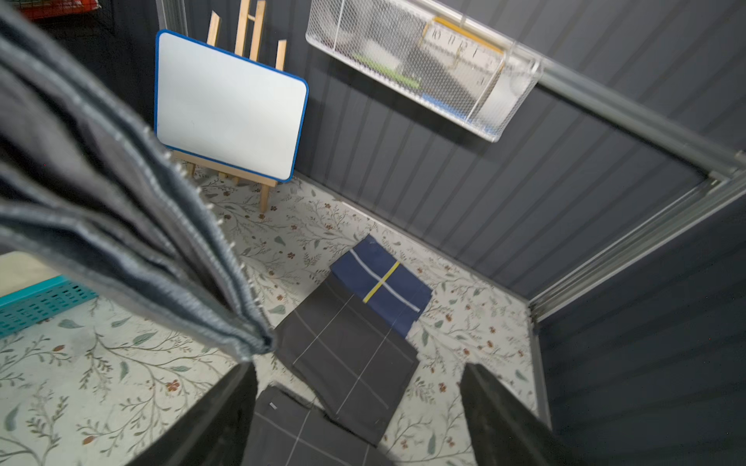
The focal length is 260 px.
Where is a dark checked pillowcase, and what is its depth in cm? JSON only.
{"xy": [340, 346], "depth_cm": 47.2}
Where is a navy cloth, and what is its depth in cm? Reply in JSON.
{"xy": [363, 266], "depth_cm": 60.8}
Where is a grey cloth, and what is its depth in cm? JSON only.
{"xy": [293, 437], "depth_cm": 37.2}
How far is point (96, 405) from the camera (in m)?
0.343
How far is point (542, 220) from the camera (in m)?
0.625
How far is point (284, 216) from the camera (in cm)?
65.4
